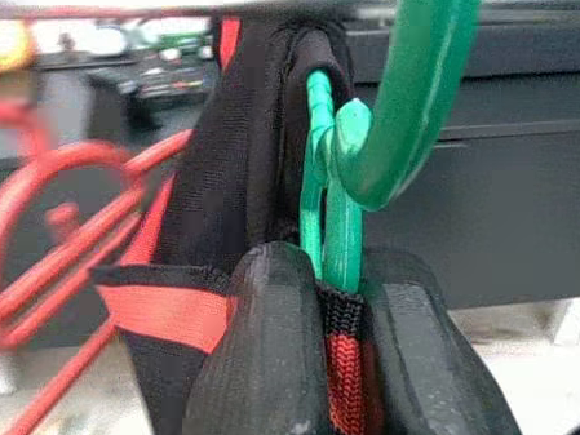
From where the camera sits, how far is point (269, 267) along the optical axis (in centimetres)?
7.6

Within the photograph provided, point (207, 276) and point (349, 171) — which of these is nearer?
point (349, 171)

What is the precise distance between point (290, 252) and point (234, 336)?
0.74 inches

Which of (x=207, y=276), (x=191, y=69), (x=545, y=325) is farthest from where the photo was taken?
(x=545, y=325)

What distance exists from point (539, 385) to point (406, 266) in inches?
40.59

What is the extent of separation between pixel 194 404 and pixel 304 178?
60mm

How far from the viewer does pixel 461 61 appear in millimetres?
60

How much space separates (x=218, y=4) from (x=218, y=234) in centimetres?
6.1

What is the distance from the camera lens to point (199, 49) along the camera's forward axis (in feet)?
2.856

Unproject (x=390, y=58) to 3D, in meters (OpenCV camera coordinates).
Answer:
(0.012, -0.019, 0.064)

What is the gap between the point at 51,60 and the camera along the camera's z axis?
2.881 feet

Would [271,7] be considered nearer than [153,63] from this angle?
Yes

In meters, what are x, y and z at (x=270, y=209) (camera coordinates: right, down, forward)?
(-0.005, -0.002, 0.126)

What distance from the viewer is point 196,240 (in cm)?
15.2

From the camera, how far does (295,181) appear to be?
4.75 inches

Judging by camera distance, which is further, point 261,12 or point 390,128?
point 261,12

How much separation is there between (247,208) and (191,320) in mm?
31

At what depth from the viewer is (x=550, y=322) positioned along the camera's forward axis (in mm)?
1092

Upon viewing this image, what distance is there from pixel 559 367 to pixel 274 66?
1056 millimetres

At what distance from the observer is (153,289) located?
13.8 cm

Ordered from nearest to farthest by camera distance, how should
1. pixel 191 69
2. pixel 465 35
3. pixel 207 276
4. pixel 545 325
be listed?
pixel 465 35 < pixel 207 276 < pixel 191 69 < pixel 545 325

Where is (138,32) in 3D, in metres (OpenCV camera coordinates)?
(-0.254, -0.310, 0.882)

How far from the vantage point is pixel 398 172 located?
62 mm
